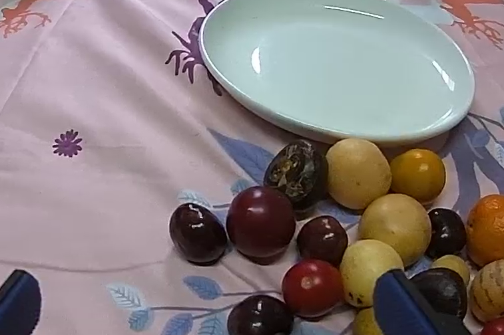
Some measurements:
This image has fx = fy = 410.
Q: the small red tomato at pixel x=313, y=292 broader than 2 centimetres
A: Yes.
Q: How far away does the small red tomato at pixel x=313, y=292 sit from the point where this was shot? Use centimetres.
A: Approx. 18.9 centimetres.
